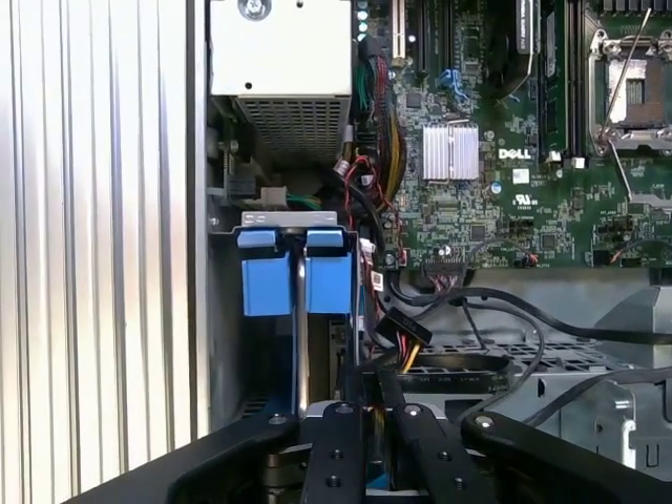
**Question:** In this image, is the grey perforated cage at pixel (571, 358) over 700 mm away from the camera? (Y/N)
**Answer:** N

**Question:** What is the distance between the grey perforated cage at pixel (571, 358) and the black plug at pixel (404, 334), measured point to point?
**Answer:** Approx. 166 mm

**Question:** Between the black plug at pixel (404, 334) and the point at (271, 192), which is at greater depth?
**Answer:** The point at (271, 192)

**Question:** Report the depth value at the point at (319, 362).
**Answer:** Approx. 200 mm

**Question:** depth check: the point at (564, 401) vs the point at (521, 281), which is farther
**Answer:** The point at (521, 281)

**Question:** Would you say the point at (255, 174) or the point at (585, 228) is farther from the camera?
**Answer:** The point at (585, 228)

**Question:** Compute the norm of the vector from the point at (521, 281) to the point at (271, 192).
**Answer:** Approx. 230 mm

